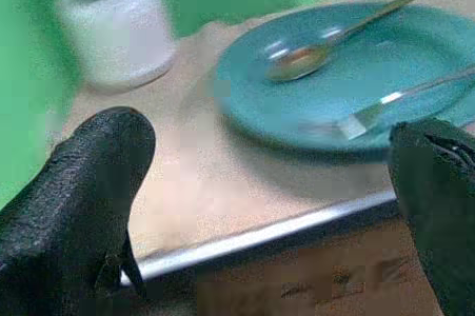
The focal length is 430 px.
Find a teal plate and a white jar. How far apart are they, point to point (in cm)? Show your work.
Teal plate: pixel (416, 44), depth ≈ 37.2 cm
White jar: pixel (112, 13), depth ≈ 39.0 cm
Gap across the image ≈ 27.3 cm
Depth gap = 39.0 − 37.2 = 1.8 cm
Distance = √(gap across the image² + depth gap²) = √(27.3² + 1.8²) = 27.4 cm
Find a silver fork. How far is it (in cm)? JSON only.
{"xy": [360, 122], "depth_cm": 30.5}
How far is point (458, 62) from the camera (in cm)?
33.2
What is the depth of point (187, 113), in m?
0.366
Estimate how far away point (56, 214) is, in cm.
6.3
